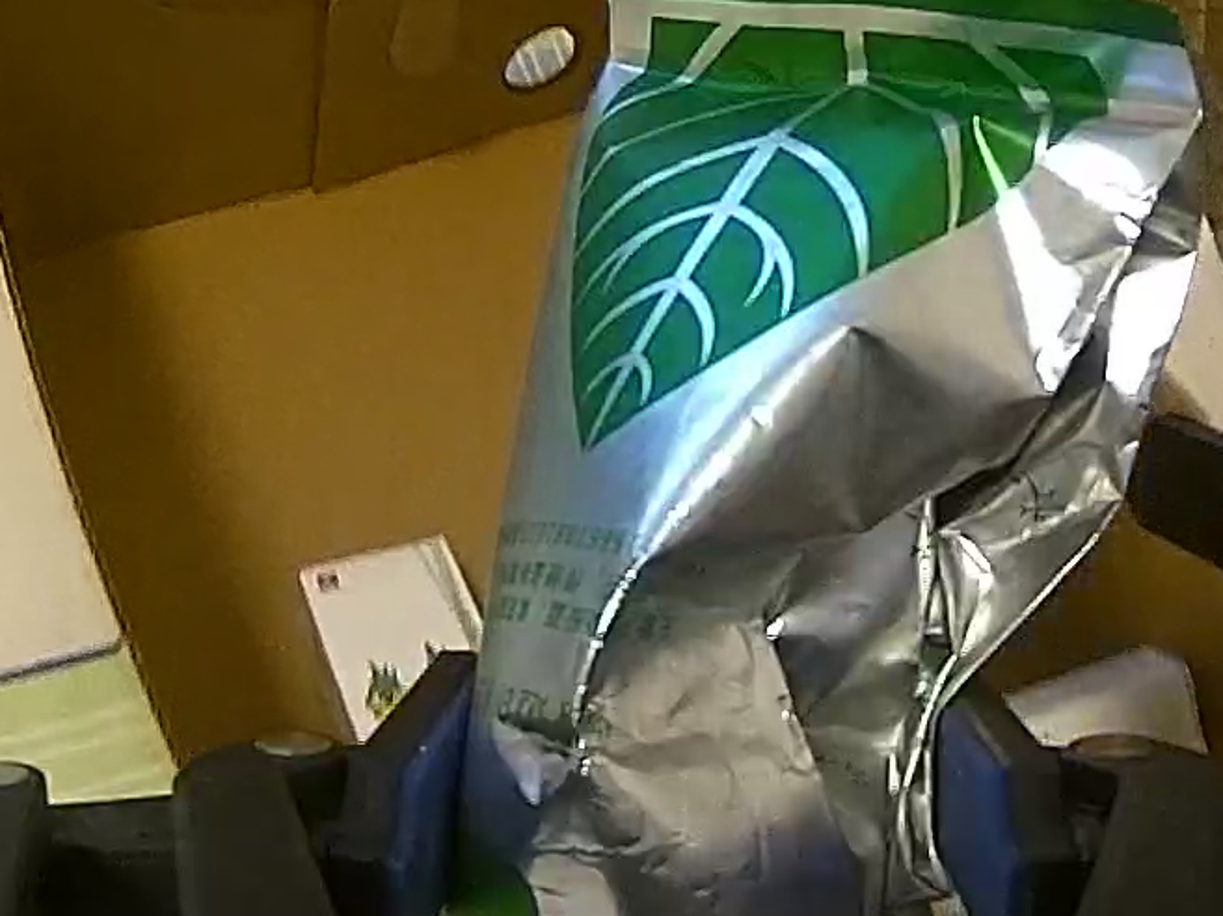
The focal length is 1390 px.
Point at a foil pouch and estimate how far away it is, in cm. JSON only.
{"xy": [877, 241], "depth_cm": 13.0}
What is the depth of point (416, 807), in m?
0.106
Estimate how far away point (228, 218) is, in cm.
40.1
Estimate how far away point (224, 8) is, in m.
0.333
